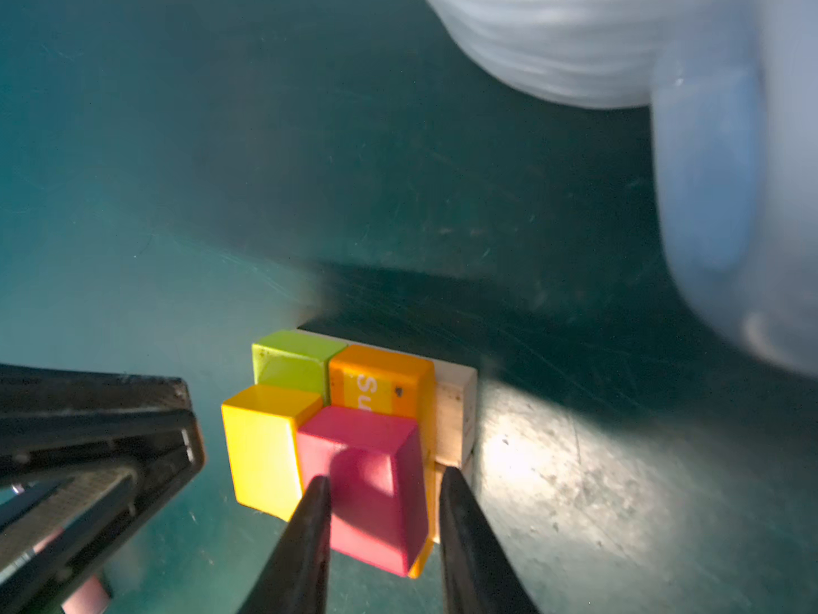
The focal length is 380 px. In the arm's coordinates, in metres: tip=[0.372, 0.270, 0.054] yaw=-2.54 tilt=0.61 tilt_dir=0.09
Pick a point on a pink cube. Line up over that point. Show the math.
Pink cube: at (357, 469)
Going straight down, the gripper lands at: (370, 492)
Error right in the picture ≈ -0.002 m
Error up in the picture ≈ 0.008 m
Picture right, in the arm's axes = (cos(yaw), sin(yaw)) = (cos(-2.54), sin(-2.54)) = (-0.824, -0.566)
Picture up, in the arm's axes = (-sin(yaw), cos(yaw)) = (0.566, -0.824)
Move = error right × picture right + error up × picture up = -0.002 × (-0.824, -0.566) + 0.008 × (0.566, -0.824) = (0.006, -0.005) m
Goal = tip + move = (0.372, 0.270) + (0.006, -0.005) = (0.378, 0.265) m
Distance to move = √(0.006² + (-0.005)²) = 0.008 m
Already lined up (within 0.02 m)? 0.008 < 0.02, so yes
